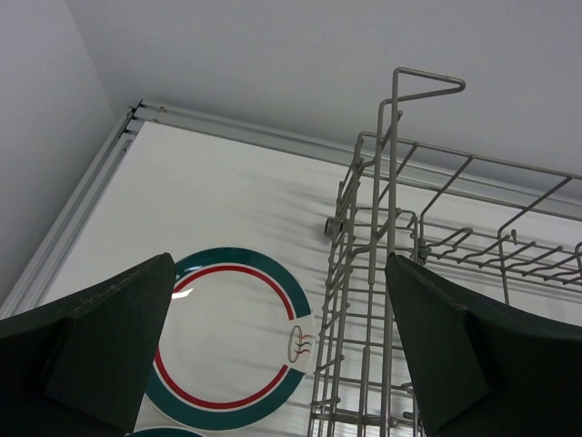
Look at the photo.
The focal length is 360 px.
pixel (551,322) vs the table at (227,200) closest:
pixel (551,322)
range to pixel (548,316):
466 mm
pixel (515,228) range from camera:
532 mm
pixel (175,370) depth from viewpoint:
382 mm
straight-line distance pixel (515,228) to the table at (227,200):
429 mm
